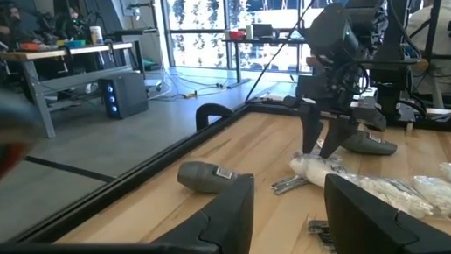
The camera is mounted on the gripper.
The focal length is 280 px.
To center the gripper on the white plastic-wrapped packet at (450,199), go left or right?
Right
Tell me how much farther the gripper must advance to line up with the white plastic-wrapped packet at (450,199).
~22.1 cm
